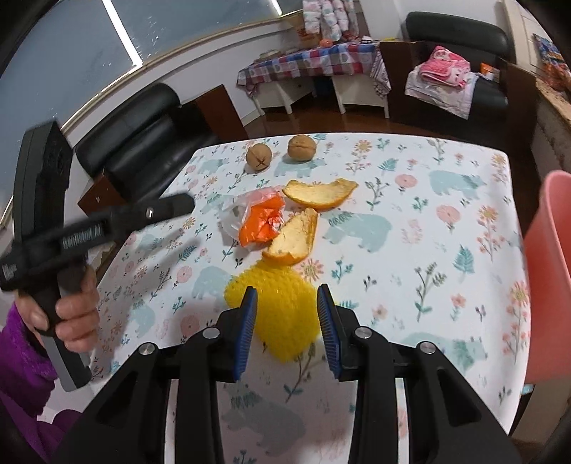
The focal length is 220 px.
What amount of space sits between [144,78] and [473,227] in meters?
1.819

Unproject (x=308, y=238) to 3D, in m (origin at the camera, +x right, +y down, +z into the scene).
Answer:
(0.018, 0.002, 0.182)

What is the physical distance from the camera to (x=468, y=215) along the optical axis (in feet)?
0.474

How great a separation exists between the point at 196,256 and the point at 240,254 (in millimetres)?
58

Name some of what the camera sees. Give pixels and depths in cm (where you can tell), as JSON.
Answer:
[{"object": "yellow foam net", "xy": [282, 314]}, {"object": "crumpled orange-and-clear plastic bag", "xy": [259, 218]}, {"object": "checked-cloth side table", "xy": [314, 64], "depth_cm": 113.4}]

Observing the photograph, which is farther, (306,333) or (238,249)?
(238,249)

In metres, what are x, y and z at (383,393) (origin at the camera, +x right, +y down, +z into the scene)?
(0.026, 0.043, 0.044)

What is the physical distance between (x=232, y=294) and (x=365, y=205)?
14.0cm

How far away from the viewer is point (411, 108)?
96.2 cm

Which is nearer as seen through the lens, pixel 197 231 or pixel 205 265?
pixel 205 265

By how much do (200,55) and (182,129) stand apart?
0.800 m

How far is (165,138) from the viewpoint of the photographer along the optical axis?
44.19 inches

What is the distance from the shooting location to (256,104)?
1.842m

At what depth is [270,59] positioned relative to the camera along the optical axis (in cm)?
134.9

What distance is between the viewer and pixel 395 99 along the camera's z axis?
998 mm

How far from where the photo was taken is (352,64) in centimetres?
99.7

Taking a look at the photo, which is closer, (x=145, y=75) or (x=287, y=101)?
(x=145, y=75)

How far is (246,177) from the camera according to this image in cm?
28.6
